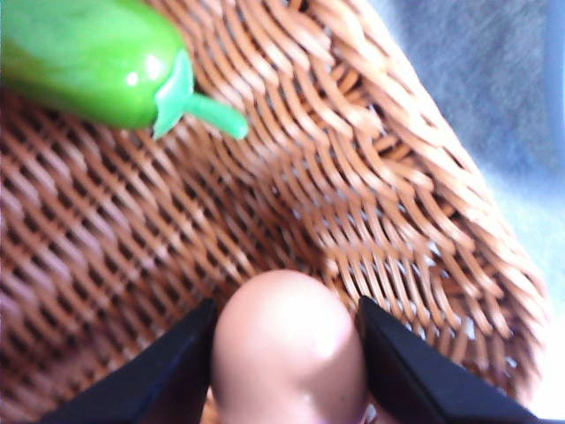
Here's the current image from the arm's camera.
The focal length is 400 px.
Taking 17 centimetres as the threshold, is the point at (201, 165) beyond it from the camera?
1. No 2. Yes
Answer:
1.
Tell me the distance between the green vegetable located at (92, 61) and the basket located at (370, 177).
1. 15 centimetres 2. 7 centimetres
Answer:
2.
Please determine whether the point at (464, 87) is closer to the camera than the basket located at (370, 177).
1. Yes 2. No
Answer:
2.
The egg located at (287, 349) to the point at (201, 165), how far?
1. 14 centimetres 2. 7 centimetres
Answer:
2.
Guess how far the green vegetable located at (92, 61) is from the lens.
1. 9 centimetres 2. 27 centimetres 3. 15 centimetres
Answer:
1.
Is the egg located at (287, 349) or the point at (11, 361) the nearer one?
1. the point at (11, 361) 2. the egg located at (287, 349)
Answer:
2.
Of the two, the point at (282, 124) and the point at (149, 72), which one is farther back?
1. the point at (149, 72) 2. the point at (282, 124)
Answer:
2.
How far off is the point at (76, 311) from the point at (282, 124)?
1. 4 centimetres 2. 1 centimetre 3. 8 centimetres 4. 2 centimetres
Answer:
3.
